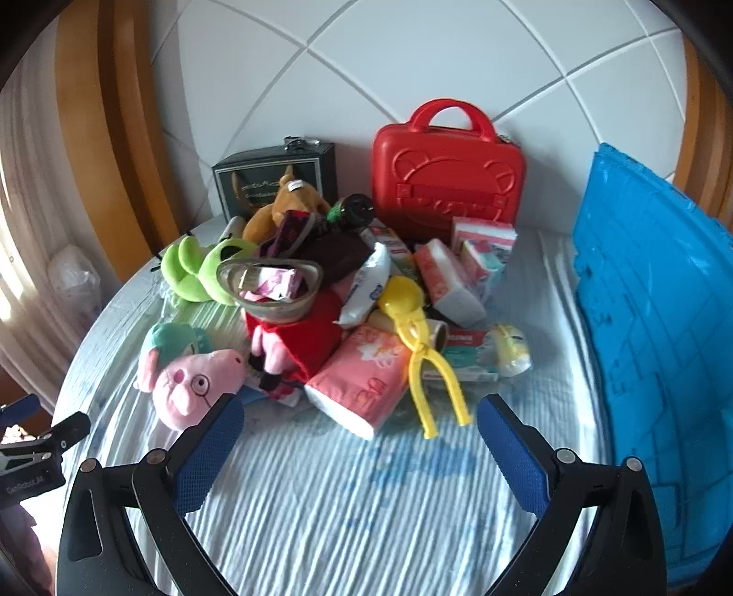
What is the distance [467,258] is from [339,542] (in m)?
0.433

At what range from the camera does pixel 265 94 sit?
48.8cm

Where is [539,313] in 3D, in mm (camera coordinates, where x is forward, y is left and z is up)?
(415, -307, -1)

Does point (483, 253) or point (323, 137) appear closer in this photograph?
point (483, 253)

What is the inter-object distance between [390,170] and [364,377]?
0.352 meters

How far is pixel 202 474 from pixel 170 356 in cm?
28.6

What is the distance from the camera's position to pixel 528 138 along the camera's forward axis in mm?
474

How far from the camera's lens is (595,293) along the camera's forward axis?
0.998 feet

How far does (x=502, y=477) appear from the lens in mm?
247

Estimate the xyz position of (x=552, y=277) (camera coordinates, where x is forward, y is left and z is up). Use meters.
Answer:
(0.460, -0.377, 0.070)

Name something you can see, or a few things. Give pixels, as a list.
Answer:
- ribbed blue crate (651, 303)

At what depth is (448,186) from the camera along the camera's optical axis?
1.464ft

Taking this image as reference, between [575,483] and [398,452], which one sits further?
[398,452]

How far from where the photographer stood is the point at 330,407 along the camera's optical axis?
28.8cm

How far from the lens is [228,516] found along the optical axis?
22.2 cm

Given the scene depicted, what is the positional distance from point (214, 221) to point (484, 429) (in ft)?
2.681

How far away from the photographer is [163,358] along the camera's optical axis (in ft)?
0.925

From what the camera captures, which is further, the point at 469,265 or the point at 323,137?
the point at 323,137
